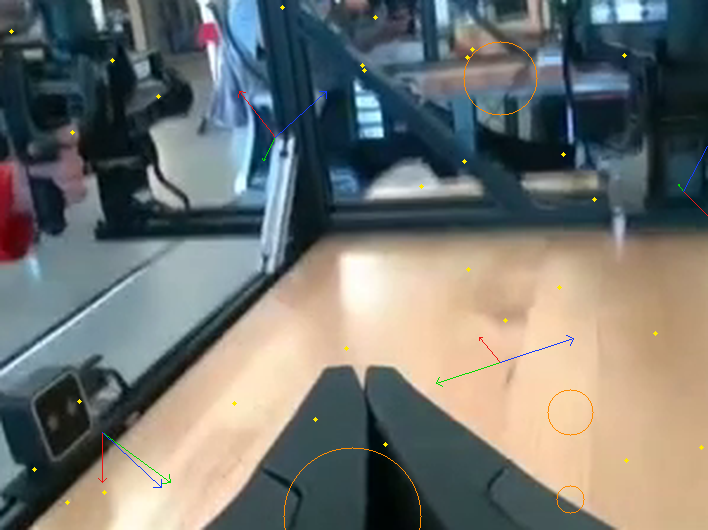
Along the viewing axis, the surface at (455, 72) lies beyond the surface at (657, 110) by 1.427 m.
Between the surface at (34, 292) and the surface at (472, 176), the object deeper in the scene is the surface at (34, 292).
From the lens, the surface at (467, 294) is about 0.629 m away.
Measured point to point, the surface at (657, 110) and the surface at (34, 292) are 3.178 m apart.
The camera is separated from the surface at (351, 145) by 0.861 m.
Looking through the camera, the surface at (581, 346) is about 0.523 m away.
